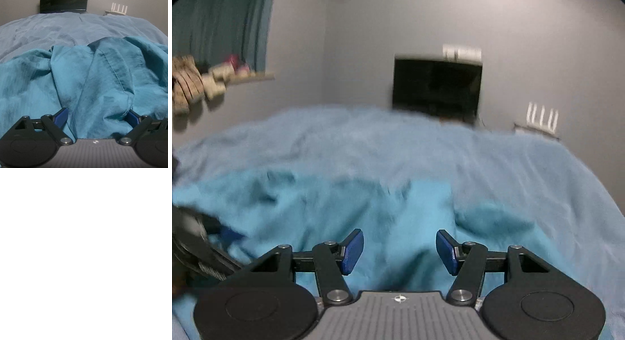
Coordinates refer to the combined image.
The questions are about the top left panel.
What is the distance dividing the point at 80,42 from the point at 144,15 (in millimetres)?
2032

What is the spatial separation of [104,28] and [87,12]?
1397mm

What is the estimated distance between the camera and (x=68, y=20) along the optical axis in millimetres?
606

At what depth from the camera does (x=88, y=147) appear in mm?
54

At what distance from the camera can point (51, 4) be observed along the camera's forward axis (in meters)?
1.334

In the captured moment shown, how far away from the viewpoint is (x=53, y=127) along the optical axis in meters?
0.078

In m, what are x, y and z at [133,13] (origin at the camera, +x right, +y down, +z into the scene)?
(0.925, -1.381, 1.457)

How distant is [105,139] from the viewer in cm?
6.0

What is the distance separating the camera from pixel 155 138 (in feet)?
0.162

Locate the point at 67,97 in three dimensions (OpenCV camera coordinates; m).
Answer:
(-0.027, 0.022, 0.160)

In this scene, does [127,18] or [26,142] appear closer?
[26,142]

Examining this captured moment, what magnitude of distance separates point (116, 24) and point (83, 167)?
71.4cm

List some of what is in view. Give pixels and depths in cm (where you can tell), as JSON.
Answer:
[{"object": "router", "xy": [118, 12], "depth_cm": 145.1}, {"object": "crumpled teal garment", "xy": [107, 71]}, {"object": "blue-sheeted bed", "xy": [65, 27], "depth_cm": 48.5}]

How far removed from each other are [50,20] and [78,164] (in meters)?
0.784

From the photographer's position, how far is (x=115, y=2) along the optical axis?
1353 mm

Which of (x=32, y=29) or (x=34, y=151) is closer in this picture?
(x=34, y=151)

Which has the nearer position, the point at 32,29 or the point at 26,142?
the point at 26,142

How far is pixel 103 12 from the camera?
59.93 inches
